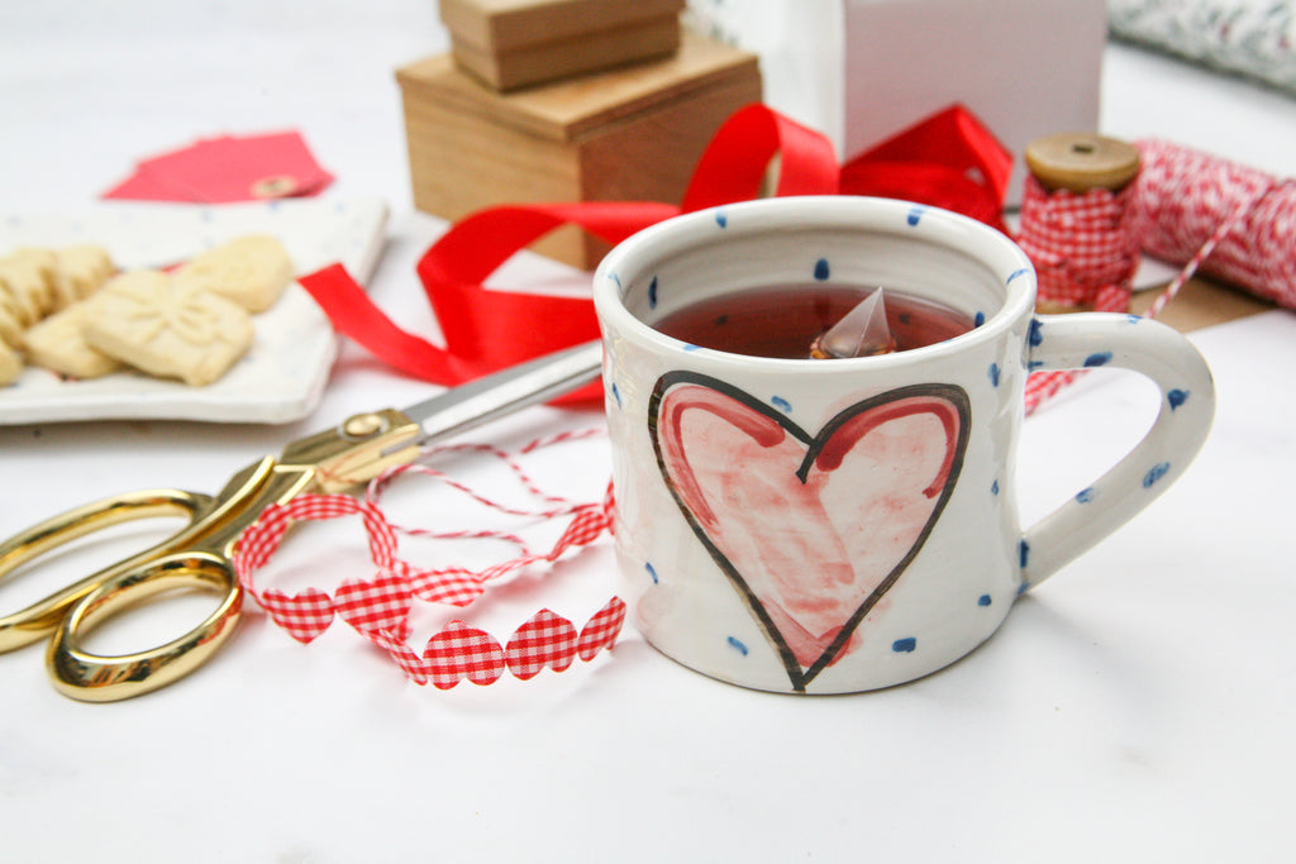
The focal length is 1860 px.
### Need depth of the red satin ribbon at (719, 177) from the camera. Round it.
That's 21 inches.

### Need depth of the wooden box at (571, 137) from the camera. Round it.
That's 22 inches.

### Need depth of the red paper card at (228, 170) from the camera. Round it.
That's 27 inches.

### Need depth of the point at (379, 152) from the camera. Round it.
That's 27 inches.

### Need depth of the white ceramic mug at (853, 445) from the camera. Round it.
That's 14 inches.

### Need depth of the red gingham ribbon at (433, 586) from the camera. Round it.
That's 17 inches.

